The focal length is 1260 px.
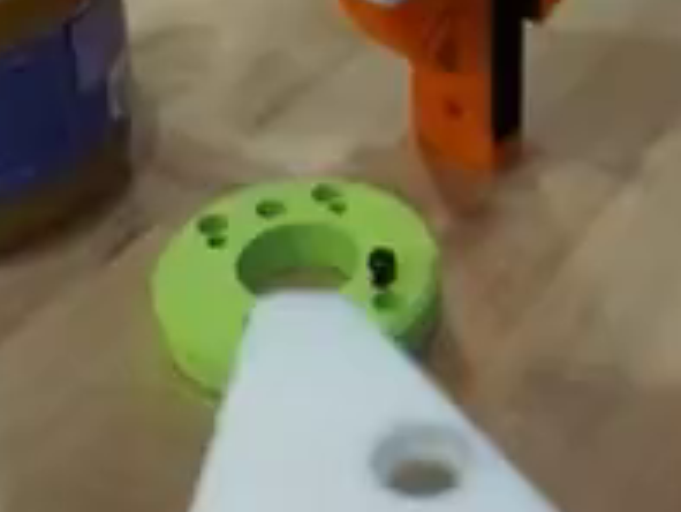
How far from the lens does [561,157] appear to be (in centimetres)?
47.2

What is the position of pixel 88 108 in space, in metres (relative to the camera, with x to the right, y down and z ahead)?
(-0.081, -0.049, 0.436)

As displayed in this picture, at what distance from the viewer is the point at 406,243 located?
0.408 meters

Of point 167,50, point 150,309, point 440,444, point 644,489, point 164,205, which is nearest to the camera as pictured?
point 440,444

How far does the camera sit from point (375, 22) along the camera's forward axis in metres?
0.413

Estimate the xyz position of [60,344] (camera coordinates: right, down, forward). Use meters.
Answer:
(-0.085, 0.026, 0.418)

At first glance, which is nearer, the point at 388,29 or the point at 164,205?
the point at 388,29

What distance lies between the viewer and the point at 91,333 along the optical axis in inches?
16.59

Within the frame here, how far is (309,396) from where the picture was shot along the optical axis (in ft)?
0.474

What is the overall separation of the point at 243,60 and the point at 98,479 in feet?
0.720

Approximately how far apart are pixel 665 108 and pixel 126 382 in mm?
232

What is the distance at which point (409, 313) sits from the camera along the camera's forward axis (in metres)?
0.386

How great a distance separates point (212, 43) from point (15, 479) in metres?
0.232

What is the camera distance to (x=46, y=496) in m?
0.373

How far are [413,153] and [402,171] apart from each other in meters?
0.012

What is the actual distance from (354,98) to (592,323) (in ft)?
0.521

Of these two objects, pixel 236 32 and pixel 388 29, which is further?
pixel 236 32

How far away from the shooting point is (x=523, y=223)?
1.456ft

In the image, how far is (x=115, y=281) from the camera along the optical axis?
43.9 centimetres

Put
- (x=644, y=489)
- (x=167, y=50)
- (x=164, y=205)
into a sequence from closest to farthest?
(x=644, y=489) < (x=164, y=205) < (x=167, y=50)

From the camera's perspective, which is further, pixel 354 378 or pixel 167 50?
pixel 167 50

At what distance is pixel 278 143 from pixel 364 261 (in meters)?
0.101

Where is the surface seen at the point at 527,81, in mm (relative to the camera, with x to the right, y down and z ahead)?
(77, -72, 513)
